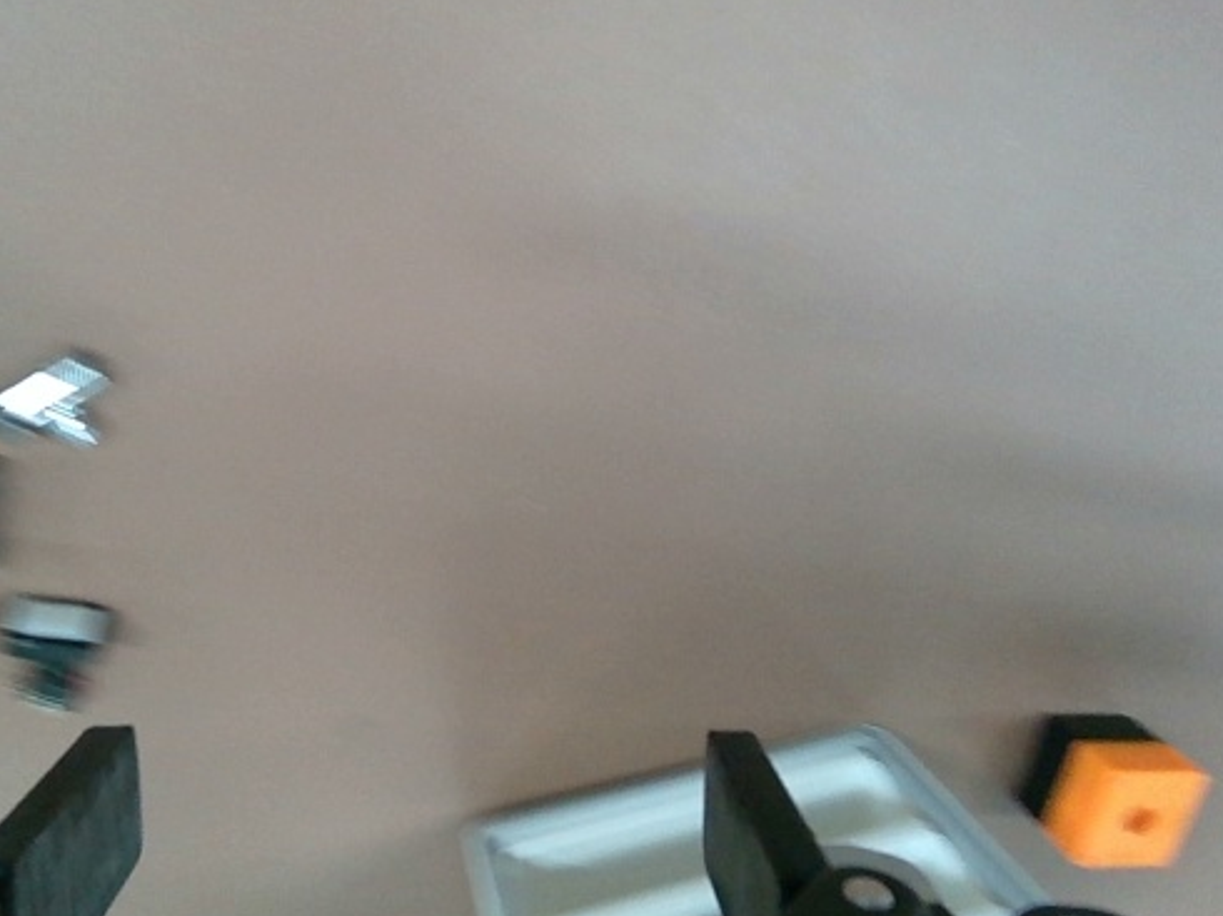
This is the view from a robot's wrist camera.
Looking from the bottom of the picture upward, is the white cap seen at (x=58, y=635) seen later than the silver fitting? no
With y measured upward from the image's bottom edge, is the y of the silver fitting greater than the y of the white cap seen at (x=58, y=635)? yes
